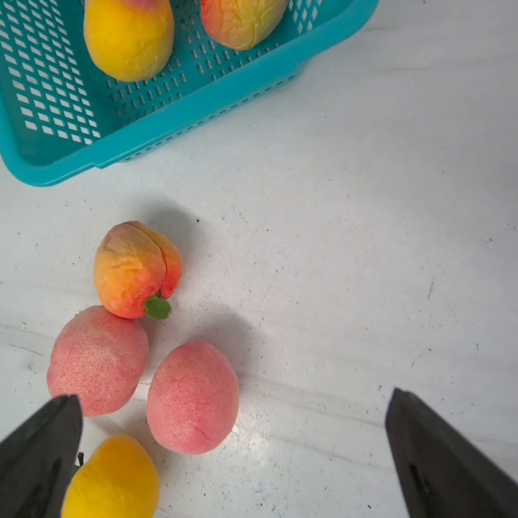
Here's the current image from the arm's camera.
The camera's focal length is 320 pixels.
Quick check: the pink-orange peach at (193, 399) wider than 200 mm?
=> no
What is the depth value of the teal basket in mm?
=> about 278 mm
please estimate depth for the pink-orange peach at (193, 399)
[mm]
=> about 228 mm
